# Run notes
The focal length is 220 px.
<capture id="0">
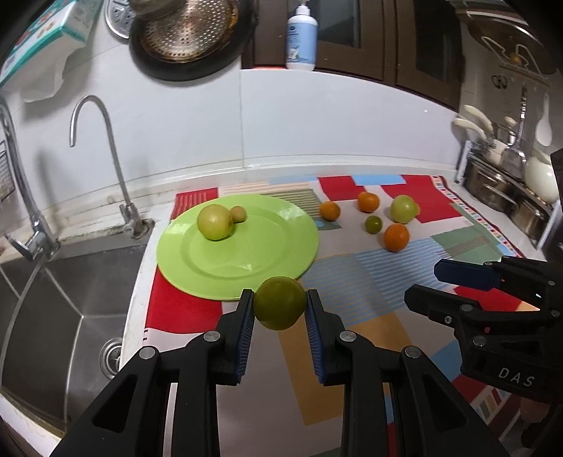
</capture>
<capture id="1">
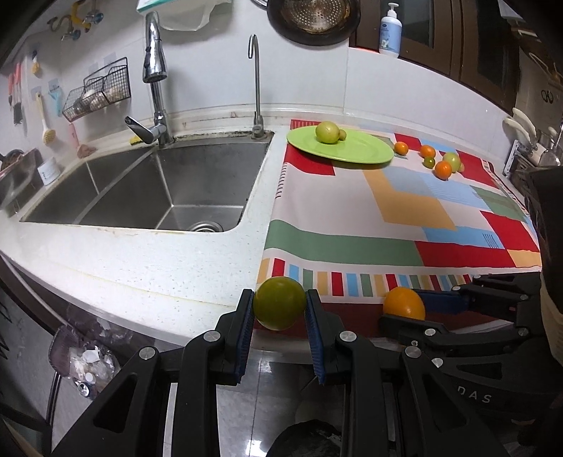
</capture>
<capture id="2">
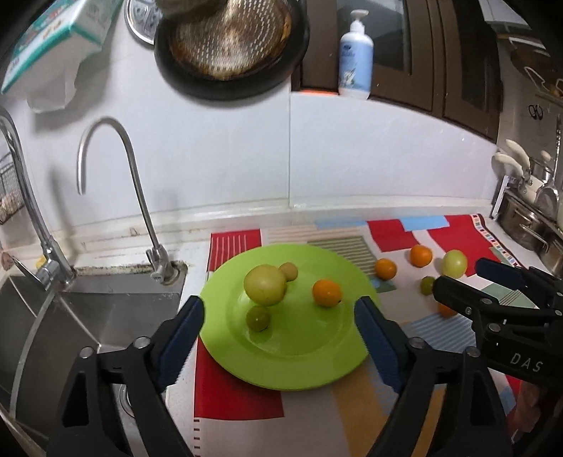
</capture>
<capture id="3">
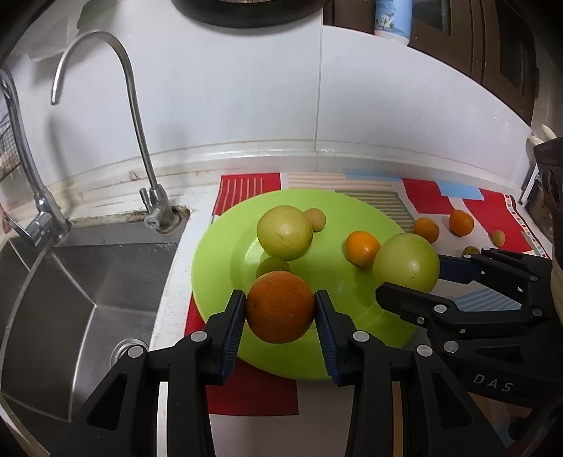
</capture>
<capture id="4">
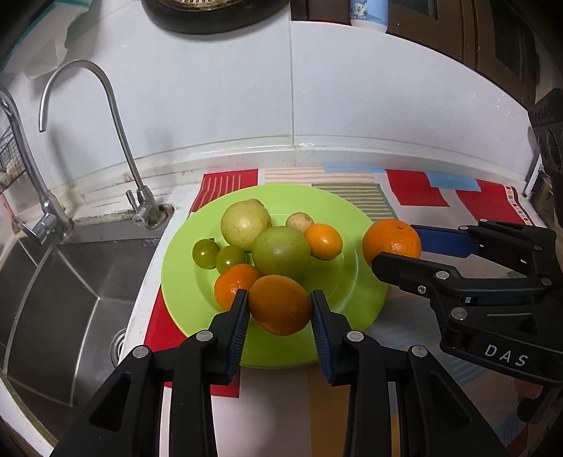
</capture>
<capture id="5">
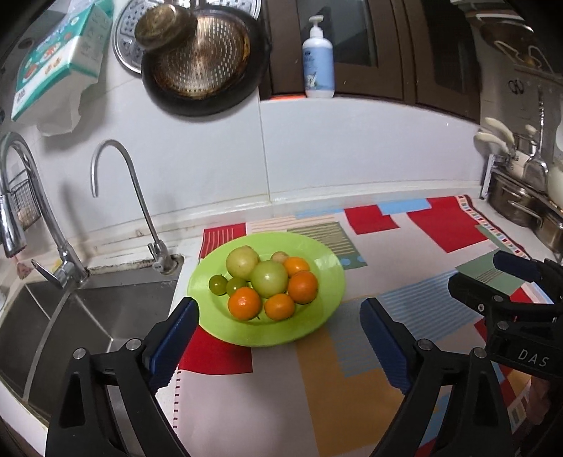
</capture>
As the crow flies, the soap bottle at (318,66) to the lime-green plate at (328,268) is 36.9 cm.
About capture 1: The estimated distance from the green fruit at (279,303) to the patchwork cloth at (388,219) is 20.5 cm.
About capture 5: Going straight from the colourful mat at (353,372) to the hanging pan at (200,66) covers 46.3 cm.
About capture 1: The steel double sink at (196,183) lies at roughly 57.7 cm from the camera.
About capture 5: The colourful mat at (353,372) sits 18.2 cm from the camera.
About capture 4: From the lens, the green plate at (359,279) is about 18.1 cm away.
